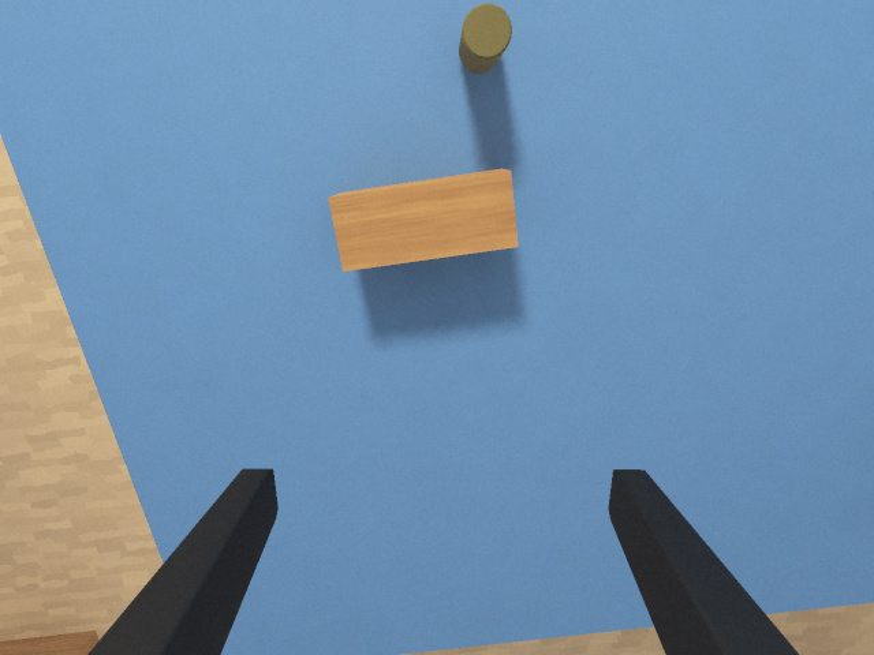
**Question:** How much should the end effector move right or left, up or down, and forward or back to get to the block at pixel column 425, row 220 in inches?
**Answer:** left by 0.4, up by 0.7 and forward by 8.7

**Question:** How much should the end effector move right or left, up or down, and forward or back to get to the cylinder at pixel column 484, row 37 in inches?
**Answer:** right by 0.8, up by 4.4 and forward by 8.6

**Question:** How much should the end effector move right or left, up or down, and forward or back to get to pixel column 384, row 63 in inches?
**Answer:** left by 1.4, up by 4.2 and forward by 10.7

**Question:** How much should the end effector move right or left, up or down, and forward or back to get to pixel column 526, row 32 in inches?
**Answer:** right by 1.9, up by 4.8 and forward by 10.7

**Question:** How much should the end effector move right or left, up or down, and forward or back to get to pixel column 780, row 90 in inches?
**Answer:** right by 8.1, up by 3.6 and forward by 10.7

